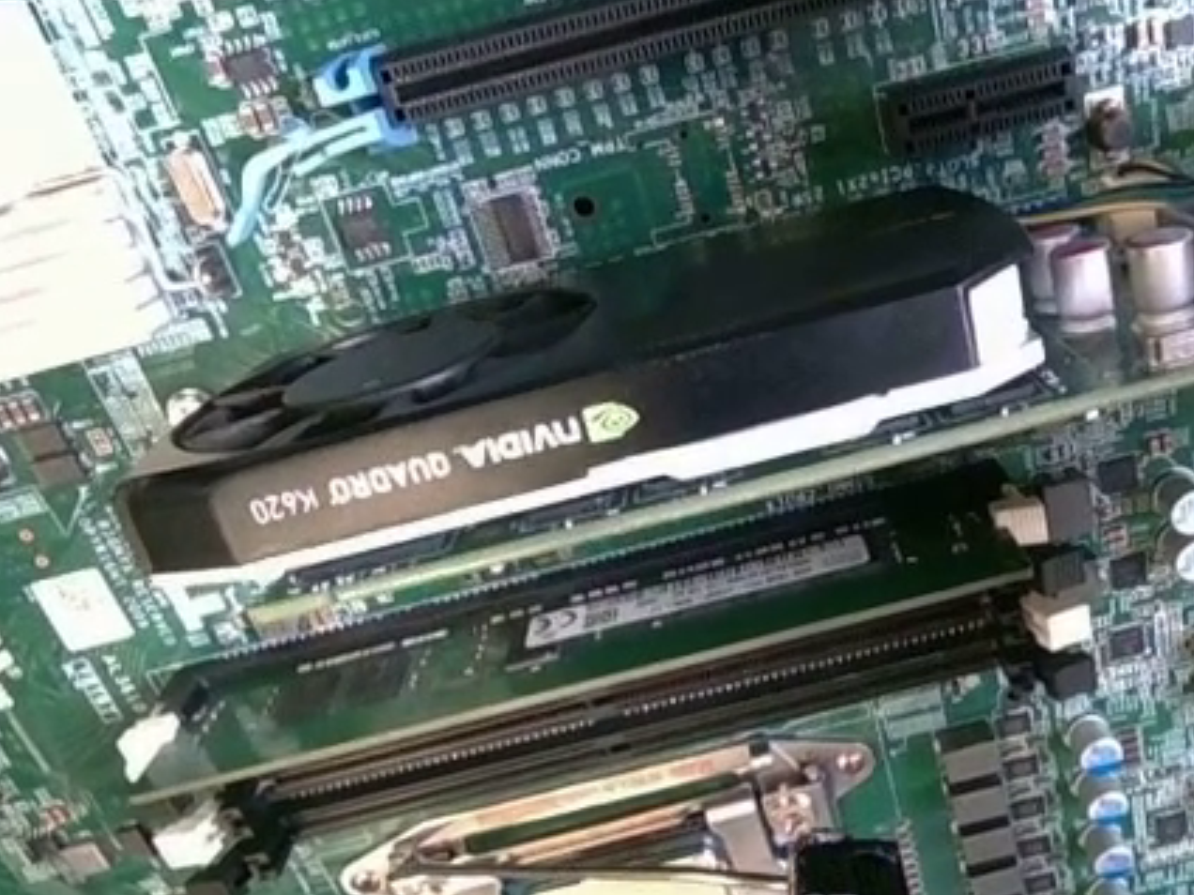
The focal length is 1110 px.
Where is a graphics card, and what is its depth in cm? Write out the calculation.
Pixel: (592, 398)
Endpoints: (118, 509), (1023, 273)
Apparent size = sqrt((1023 - 118)^2 + (509 - 273)^2) = 935 px
Real size: about 8.6 cm
Depth = focal length * real size / apparent size = 1110 * 8.6 / 935 = 10.2 cm
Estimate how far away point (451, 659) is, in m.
0.169
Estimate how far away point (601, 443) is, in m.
0.100
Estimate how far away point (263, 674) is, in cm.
17.9
